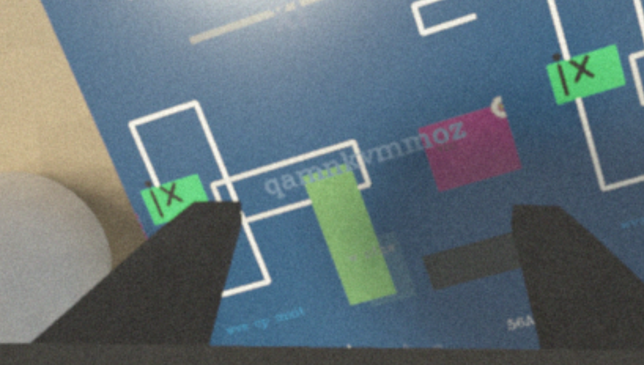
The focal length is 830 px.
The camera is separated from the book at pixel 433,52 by 0.195 metres.
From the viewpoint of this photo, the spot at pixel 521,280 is 0.209 metres away.
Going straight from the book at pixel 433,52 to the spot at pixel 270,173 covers 0.052 metres.
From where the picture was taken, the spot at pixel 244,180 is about 0.214 metres away.
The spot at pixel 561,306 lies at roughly 0.107 metres from the camera.
